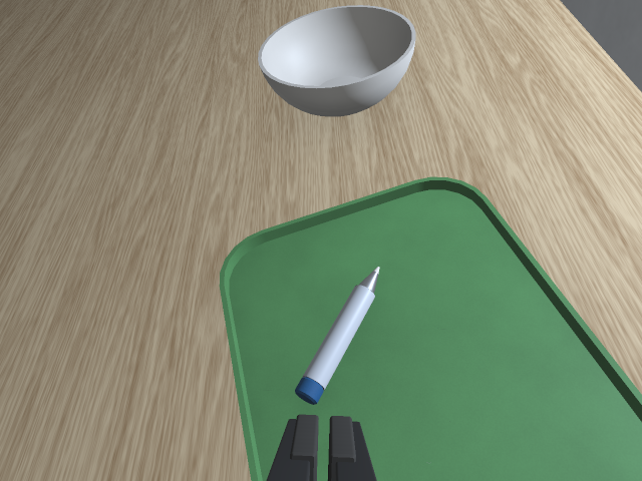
**Camera-to-tray at pixel (426, 345) range? Round it.**
It's 23cm away.

**Which of these is closer to the viewer: the point at (322, 173) or the bowl at pixel (338, 58)?**
The point at (322, 173) is in front.

**Tell me how far into the scene the point at (620, 446) sits, measured from the camera. Round it.**
It's roughly 19cm from the lens.

**Along the viewing direction, how far away is the marker at pixel (337, 341)? Round it.**
It's roughly 23cm from the lens.

**What's the distance from my viewpoint to the point at (375, 386)? Round it.**
It's 22cm away.

**Camera distance of the point at (84, 47)? Round it.**
I'd say 55cm.

**Tell which is farther away: the point at (290, 243) or the point at (559, 372).**
It would be the point at (290, 243).

